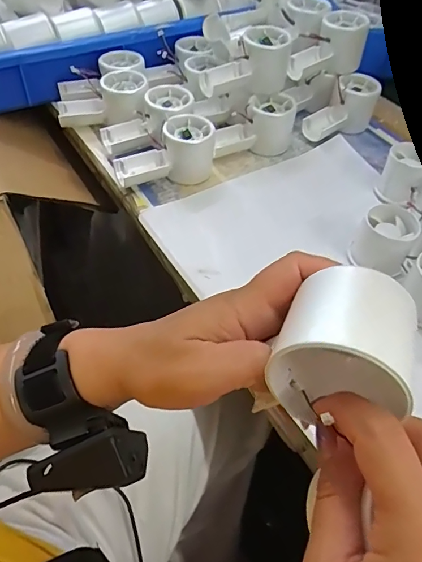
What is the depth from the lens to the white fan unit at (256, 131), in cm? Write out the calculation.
Edges: (215, 132), (291, 132)
True size across the line of sight ≈ 9.4 cm
Size in pixels = 291 − 215 = 76 px
Focal length ≈ 440 px
Depth = focal length × true size / size in pixels = 440 × 9.4 / 76 = 54.4 cm
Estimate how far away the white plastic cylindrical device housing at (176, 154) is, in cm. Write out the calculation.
Edges: (113, 161), (212, 161)
True size across the line of sight ≈ 11.1 cm
Size in pixels = 212 − 113 = 99 px
Depth = focal length × true size / size in pixels = 440 × 11.1 / 99 = 49.3 cm
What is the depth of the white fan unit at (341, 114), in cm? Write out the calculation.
Edges: (372, 77), (317, 143)
True size across the line of sight ≈ 11.2 cm
Size in pixels = √((372 − 317)² + (143 − 77)²) = 86 px
Depth = focal length × true size / size in pixels = 440 × 11.2 / 86 = 57.3 cm
